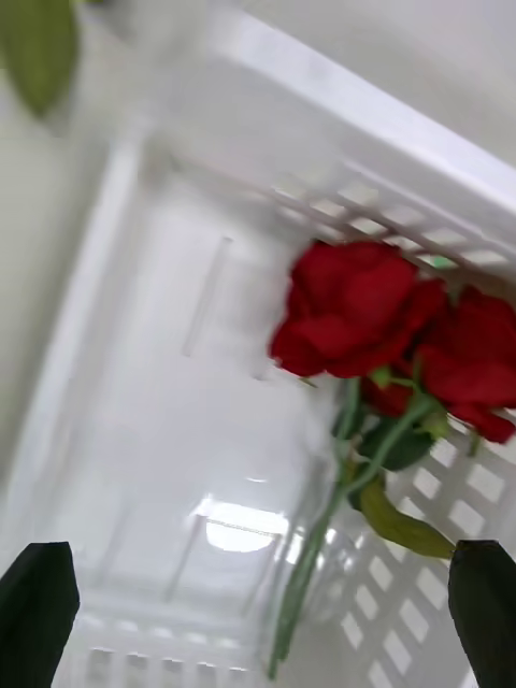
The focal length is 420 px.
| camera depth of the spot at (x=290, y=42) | 14 centimeters |
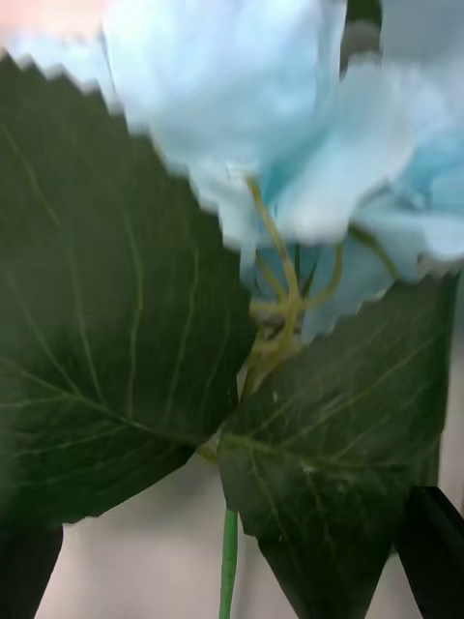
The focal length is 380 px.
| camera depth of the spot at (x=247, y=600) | 12 centimeters |
